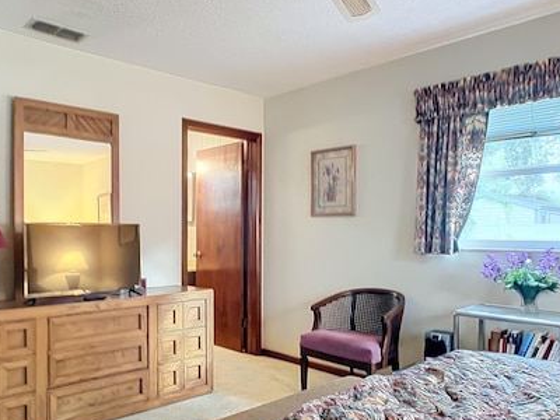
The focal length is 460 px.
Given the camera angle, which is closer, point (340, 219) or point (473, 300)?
point (473, 300)

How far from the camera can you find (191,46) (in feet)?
11.6

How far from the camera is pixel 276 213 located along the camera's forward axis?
15.8 ft

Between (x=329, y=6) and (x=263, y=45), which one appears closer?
(x=329, y=6)

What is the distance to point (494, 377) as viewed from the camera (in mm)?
1773

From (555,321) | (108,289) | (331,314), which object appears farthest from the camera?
(331,314)

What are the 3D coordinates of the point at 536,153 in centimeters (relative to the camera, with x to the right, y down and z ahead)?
(174, -38, 325)

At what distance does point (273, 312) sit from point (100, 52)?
2.91 m

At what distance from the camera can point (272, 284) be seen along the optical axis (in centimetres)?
481

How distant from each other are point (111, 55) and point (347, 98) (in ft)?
6.72

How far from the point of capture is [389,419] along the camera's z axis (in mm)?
1343

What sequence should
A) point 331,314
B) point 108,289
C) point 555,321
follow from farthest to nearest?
point 331,314 → point 108,289 → point 555,321

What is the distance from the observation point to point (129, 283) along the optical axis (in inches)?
134

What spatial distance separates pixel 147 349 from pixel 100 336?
38cm

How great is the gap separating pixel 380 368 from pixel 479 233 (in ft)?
4.07

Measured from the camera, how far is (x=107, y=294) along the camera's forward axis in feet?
10.6

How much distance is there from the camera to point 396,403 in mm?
1493

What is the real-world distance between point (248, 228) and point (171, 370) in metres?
1.87

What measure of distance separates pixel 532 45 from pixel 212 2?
2.13 meters

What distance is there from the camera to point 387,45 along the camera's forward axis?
12.0 feet

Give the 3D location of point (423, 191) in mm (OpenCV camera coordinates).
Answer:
(1092, -135, 3605)

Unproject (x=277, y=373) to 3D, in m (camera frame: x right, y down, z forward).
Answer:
(-0.02, 1.51, 4.17)
